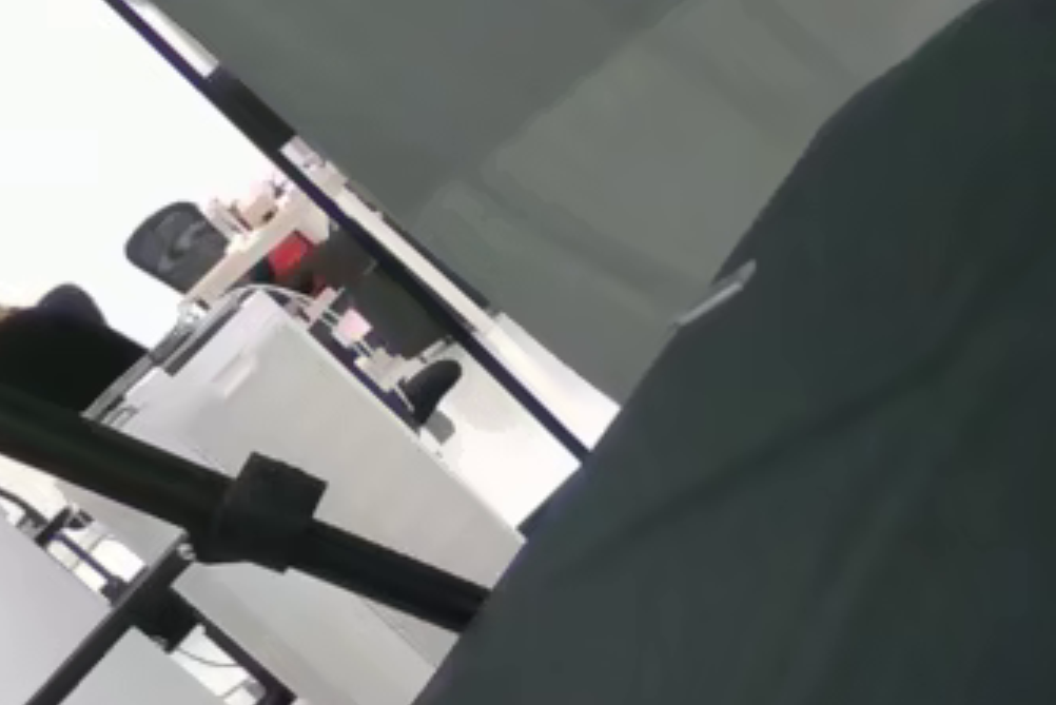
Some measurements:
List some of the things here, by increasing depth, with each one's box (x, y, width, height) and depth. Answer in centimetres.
- white desk: [187, 193, 145, 110], 607.0 cm
- black office chair: [123, 202, 105, 92], 638.5 cm

